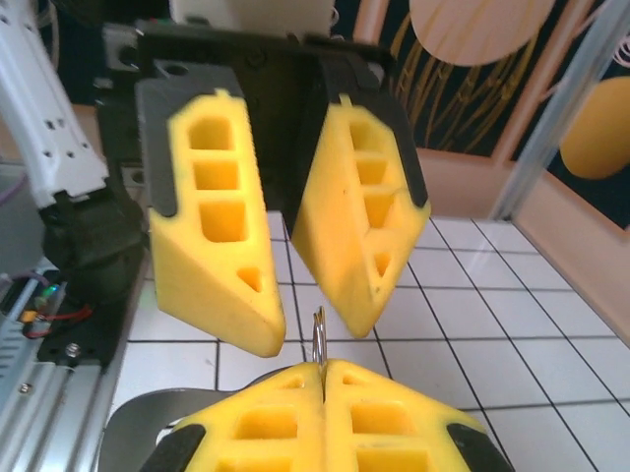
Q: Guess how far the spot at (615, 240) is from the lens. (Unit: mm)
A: 657 mm
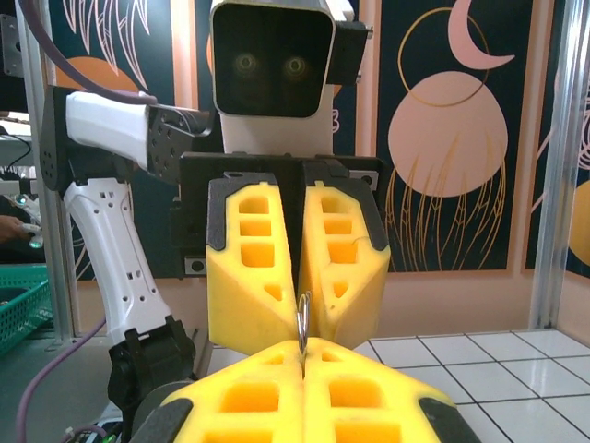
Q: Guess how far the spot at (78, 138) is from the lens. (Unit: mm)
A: 399 mm
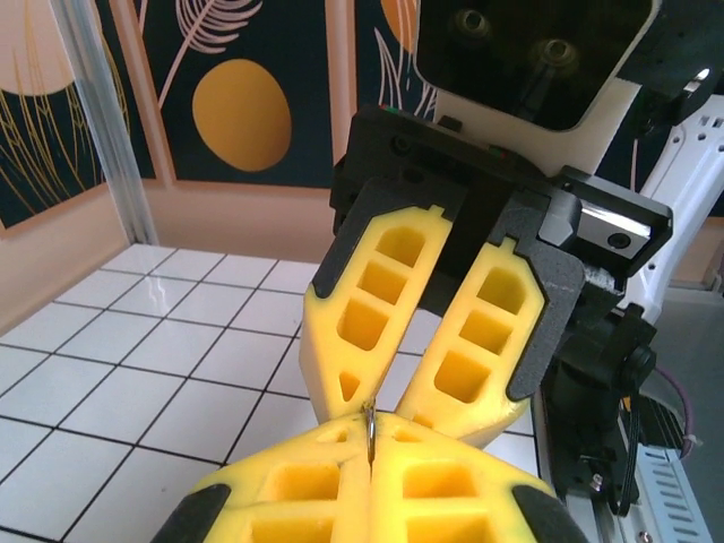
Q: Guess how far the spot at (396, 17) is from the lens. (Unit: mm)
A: 615 mm
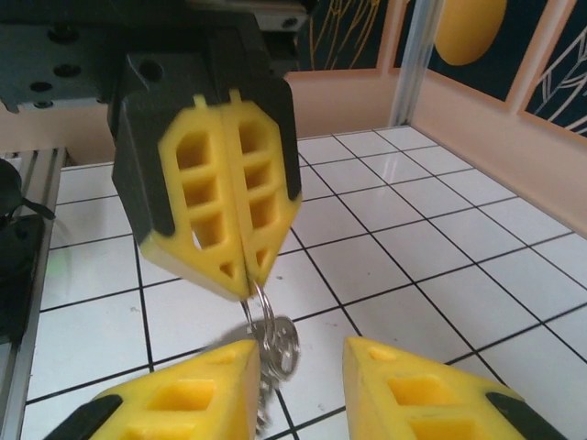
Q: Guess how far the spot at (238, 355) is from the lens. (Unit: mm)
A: 80 mm
